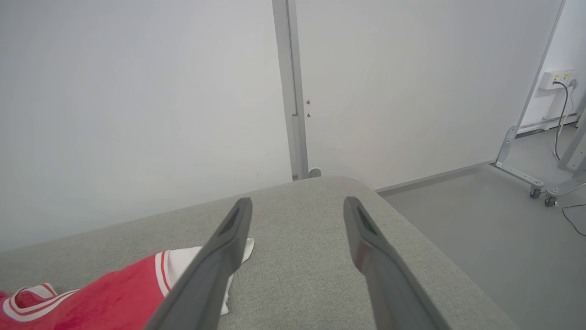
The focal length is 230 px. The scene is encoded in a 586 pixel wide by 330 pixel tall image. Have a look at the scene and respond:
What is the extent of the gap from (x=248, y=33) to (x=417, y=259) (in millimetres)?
519

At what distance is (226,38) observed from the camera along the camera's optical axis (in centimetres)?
46.9

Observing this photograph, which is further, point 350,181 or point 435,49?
point 435,49

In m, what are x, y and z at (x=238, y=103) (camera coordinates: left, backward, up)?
(0.126, -0.536, 0.145)

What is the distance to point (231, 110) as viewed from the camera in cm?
53.8

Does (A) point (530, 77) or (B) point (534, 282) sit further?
(A) point (530, 77)

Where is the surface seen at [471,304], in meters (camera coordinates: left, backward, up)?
(-0.211, -0.254, -0.163)

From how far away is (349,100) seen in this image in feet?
2.188

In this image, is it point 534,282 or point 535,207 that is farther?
point 535,207

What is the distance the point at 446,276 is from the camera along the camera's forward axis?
0.941 feet

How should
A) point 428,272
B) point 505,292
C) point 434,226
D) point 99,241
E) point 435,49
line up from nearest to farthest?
point 428,272 < point 99,241 < point 505,292 < point 435,49 < point 434,226

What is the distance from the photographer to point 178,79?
478 millimetres

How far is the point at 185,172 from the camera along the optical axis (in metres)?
0.574

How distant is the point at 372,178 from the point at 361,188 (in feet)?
1.248

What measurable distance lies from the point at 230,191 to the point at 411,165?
26.35 inches

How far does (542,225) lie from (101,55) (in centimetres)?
132.2

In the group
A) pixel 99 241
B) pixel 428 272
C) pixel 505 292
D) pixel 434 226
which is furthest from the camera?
pixel 434 226

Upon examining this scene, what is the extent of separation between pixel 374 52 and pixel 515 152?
41.73 inches

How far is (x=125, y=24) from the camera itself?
1.349 feet

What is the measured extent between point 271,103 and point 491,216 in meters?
0.867

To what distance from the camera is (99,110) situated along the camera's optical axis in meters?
0.460

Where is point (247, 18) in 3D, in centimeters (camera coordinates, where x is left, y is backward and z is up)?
(9.2, -46.4, 30.5)

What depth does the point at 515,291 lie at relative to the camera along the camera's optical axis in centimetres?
56.3
